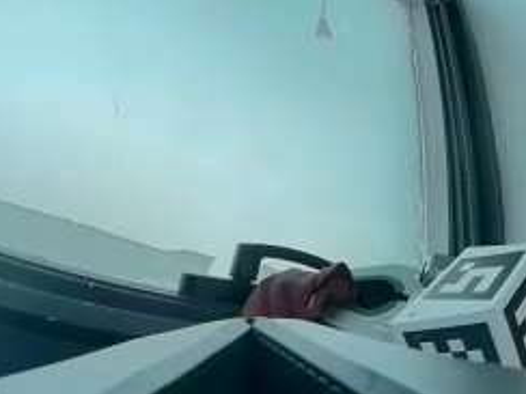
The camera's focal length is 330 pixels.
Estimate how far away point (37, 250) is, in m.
0.25
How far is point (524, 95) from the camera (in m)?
0.51
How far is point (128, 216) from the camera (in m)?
0.29
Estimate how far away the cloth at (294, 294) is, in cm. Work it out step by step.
Actual size ≈ 9.0 cm
Opposite edges: (247, 300), (354, 288)
Apparent size = √((354 − 247)² + (300 − 288)²) = 108 px
Depth = focal length × actual size ÷ apparent size = 330 × 9.0 ÷ 108 = 27.5 cm
